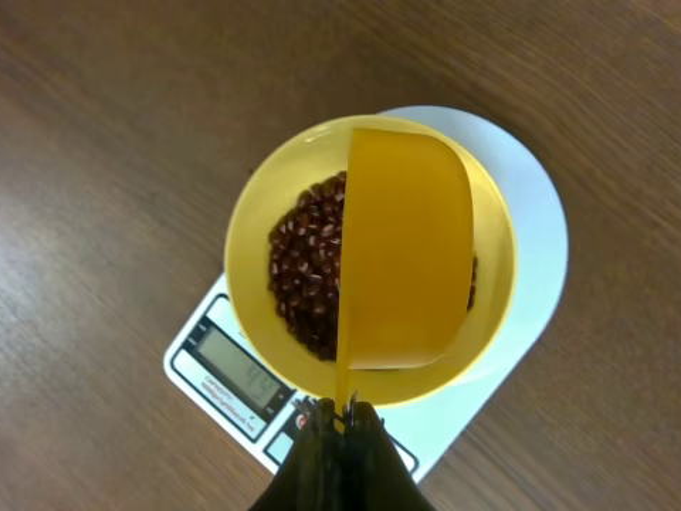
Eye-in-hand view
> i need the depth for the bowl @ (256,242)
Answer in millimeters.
211mm
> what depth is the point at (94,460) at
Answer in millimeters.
287mm
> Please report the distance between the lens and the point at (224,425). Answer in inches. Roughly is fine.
10in
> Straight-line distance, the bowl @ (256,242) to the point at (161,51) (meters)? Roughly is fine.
0.18m
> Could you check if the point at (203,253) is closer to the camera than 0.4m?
yes
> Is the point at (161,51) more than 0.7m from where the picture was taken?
no
